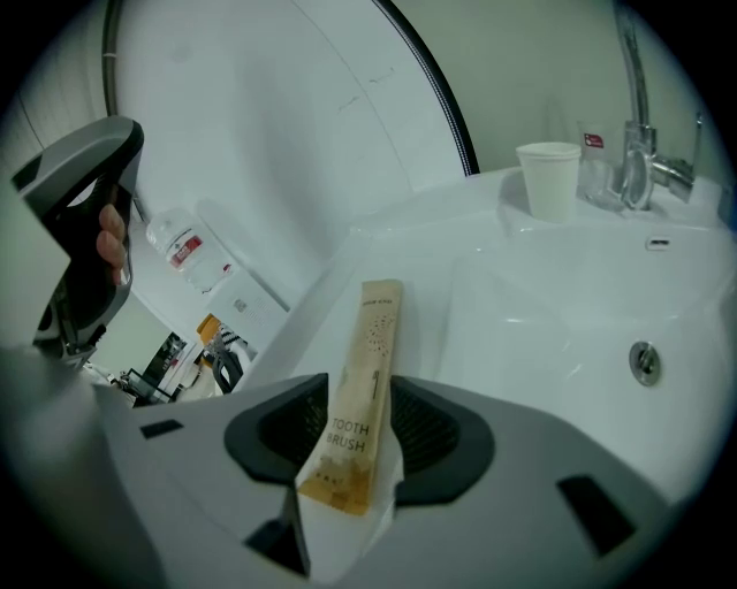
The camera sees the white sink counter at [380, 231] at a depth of 12.4 inches.
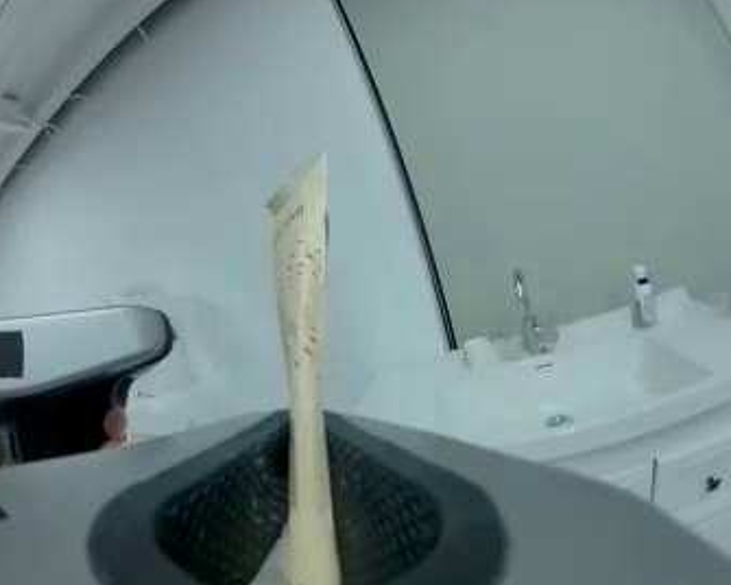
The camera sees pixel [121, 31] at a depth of 40.0 inches.
